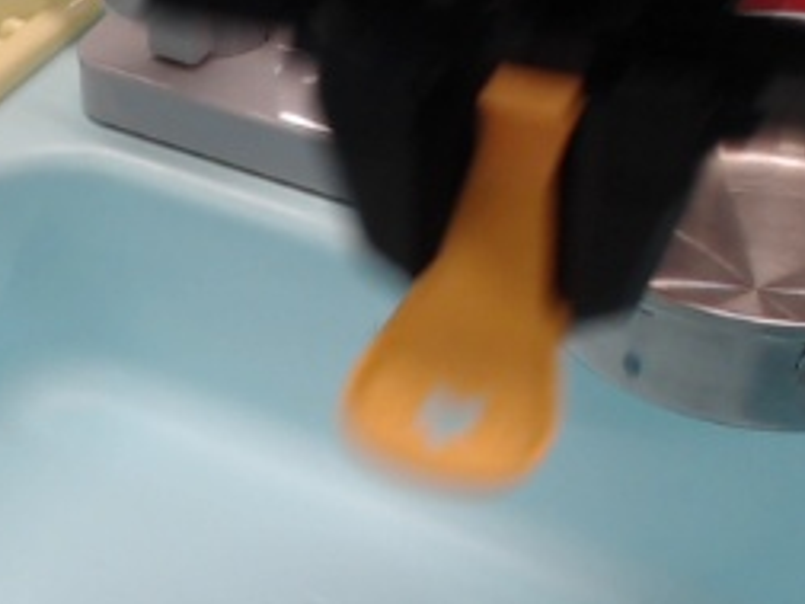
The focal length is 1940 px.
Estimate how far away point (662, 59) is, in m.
0.228
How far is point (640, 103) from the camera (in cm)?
23.0
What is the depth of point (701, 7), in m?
0.227
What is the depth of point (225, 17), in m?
0.257
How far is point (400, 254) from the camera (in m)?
0.272
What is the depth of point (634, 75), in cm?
22.8
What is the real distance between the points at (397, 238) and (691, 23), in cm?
5.4
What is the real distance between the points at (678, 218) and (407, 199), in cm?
3.6
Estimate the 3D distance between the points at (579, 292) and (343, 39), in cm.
5.1
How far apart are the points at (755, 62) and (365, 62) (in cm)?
4.7
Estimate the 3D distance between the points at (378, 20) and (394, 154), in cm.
2.1
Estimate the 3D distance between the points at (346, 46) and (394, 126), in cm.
1.4
